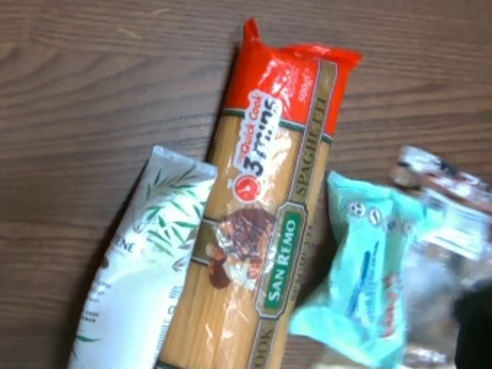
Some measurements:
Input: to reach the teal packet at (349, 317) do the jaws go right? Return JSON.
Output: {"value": true}
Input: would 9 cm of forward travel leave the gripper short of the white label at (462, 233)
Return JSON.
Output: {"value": true}
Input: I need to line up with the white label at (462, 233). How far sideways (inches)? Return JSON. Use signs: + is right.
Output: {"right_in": 8}
